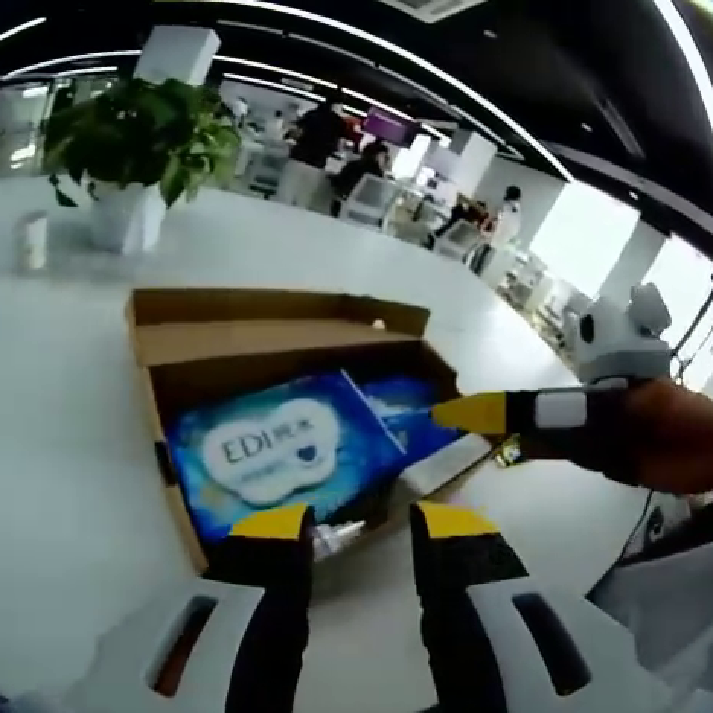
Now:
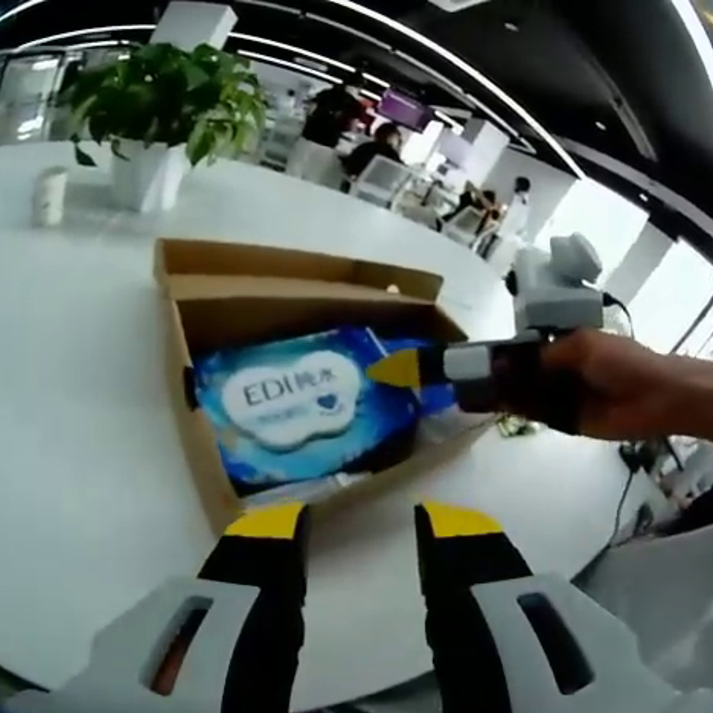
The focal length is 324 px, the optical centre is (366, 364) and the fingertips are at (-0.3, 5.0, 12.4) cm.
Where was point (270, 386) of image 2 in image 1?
[249, 441]
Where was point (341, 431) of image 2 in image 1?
[323, 481]
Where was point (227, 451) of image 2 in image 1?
[208, 515]
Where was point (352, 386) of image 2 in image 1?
[331, 434]
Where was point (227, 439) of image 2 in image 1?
[209, 500]
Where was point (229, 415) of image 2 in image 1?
[210, 473]
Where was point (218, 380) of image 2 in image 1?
[197, 436]
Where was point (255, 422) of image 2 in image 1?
[236, 480]
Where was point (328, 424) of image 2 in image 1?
[309, 476]
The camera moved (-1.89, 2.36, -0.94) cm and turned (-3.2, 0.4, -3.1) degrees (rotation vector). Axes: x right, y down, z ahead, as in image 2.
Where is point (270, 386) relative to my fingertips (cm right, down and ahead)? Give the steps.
Match in image 1: (249, 441)
Lens distortion: too large to triangulate
Estimated depth ≈ 23.6 cm
Right of the camera ≈ -7.2 cm
Down from the camera ≈ 1.6 cm
Offset = (right, down, depth) − fingertips = (-7.2, 1.6, 23.6) − (-0.3, 5.0, 12.4) = (-6.9, -3.4, 11.2) cm
Between the fingers? no
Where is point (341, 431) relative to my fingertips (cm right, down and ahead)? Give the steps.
Match in image 1: (323, 481)
Lens distortion: too large to triangulate
Estimated depth ≈ 24.0 cm
Right of the camera = (x − centre x) × depth ÷ focal length = (341 − 366) × 24.0 ÷ 324 = -1.9 cm
Down from the camera = (y − centre y) × depth ÷ focal length = (431 − 364) × 24.0 ÷ 324 = 5.0 cm
Offset = (right, down, depth) − fingertips = (-1.9, 5.0, 24.0) − (-0.3, 5.0, 12.4) = (-1.6, 0.0, 11.6) cm
Between the fingers? no
